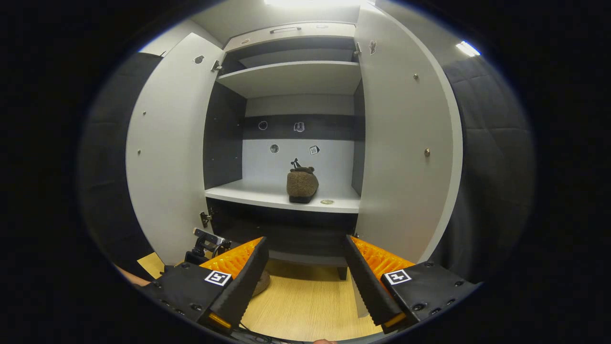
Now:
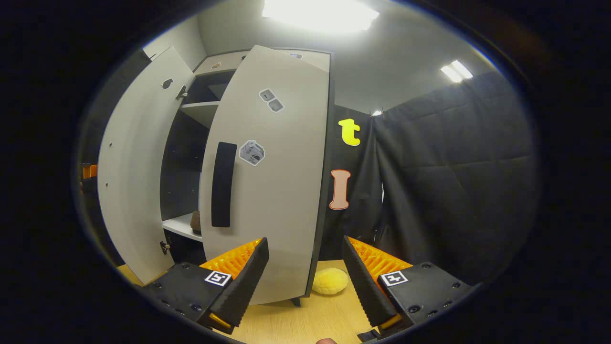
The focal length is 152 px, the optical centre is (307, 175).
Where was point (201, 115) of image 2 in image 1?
[239, 83]
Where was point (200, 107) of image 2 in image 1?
[238, 74]
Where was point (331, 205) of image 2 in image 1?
hidden
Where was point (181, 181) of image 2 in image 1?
[224, 148]
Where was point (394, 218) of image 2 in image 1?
hidden
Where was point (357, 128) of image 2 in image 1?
hidden
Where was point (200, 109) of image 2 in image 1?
[238, 77]
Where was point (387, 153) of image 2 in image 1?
hidden
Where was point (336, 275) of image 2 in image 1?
hidden
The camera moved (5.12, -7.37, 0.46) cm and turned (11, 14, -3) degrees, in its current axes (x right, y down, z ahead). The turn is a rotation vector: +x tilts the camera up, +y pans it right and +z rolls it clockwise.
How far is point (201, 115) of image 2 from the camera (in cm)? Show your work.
Match in image 1: (239, 83)
Lens distortion: too large to triangulate
Depth by eye ≈ 43.7 cm
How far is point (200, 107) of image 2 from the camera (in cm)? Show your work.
Match in image 1: (238, 74)
Lens distortion: too large to triangulate
Depth by eye ≈ 37.1 cm
